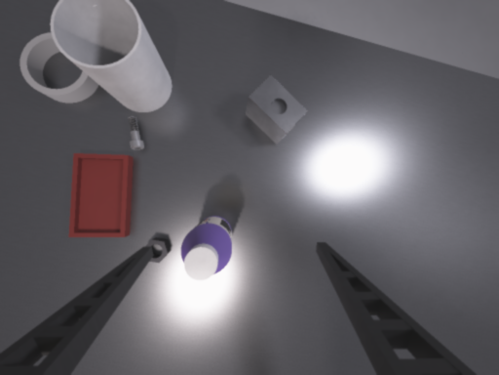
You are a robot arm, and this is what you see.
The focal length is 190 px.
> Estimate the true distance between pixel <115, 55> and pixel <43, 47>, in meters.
0.107
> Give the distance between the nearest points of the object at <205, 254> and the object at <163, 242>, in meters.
0.044
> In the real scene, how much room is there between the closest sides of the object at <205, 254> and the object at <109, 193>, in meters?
0.102
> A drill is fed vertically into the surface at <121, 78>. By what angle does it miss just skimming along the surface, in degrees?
0
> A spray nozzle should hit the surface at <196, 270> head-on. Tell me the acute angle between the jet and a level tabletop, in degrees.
90
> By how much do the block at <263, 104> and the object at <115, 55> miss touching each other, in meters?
0.127
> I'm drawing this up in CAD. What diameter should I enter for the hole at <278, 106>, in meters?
0.024
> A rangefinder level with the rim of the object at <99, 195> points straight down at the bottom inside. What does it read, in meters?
0.008
